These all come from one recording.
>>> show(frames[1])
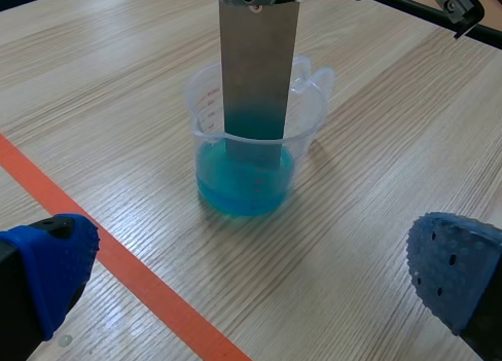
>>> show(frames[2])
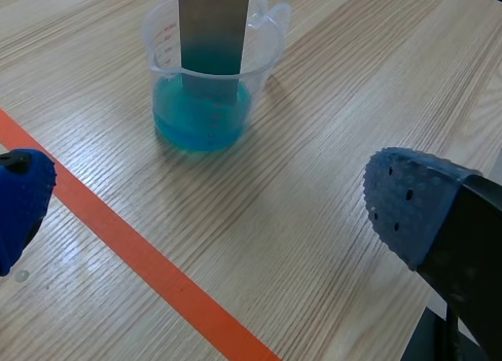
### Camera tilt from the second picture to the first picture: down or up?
up

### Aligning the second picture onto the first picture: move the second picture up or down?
down

